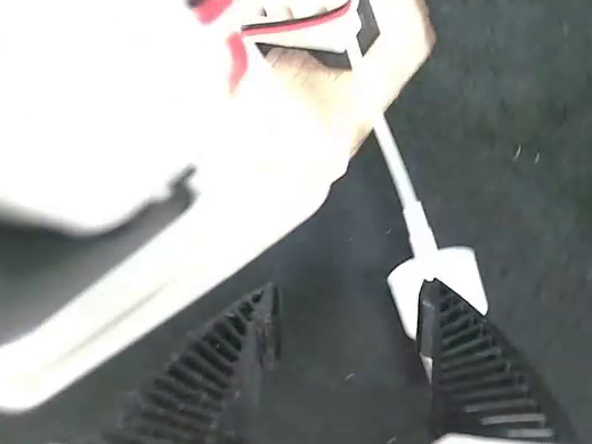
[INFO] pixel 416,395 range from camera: 173 mm
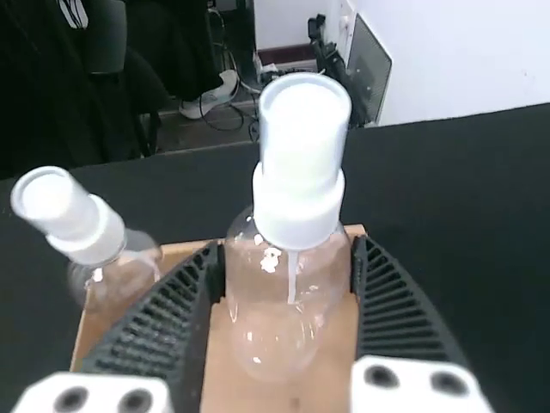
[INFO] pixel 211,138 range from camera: 1407 mm
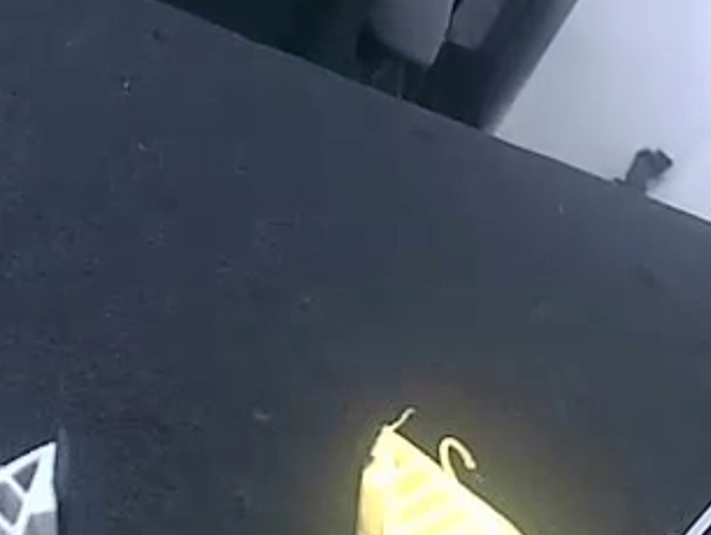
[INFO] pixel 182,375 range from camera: 305 mm
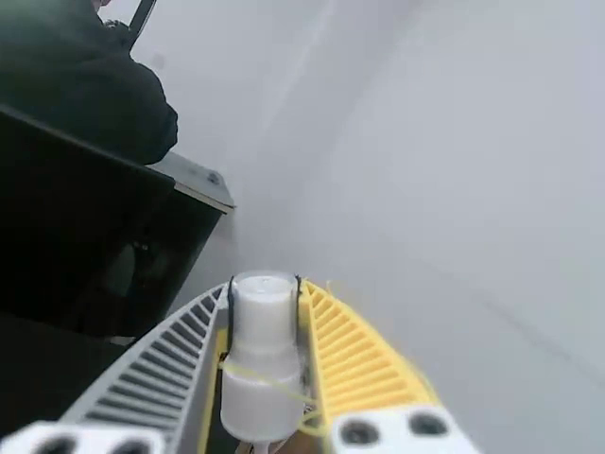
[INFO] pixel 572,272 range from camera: 735 mm
